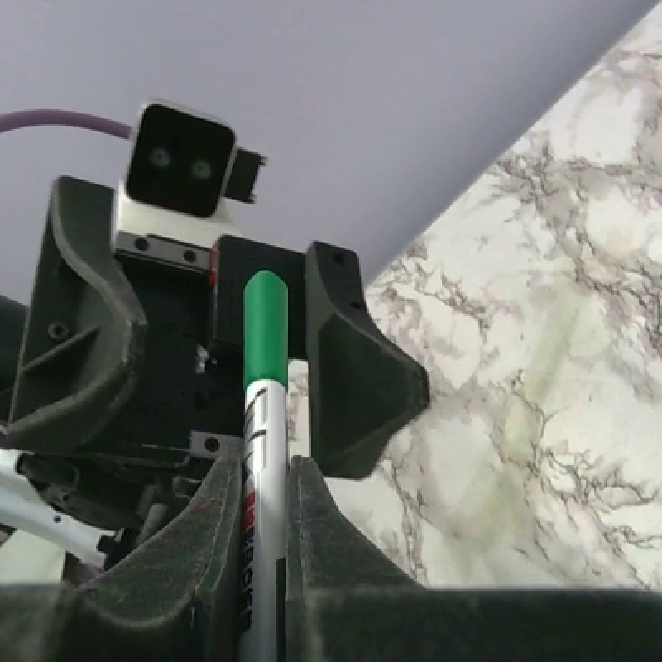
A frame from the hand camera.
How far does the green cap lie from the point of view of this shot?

around 17.6cm

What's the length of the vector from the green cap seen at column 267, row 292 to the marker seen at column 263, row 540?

around 8.0cm

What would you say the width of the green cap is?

around 1.1cm

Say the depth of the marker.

around 11.6cm

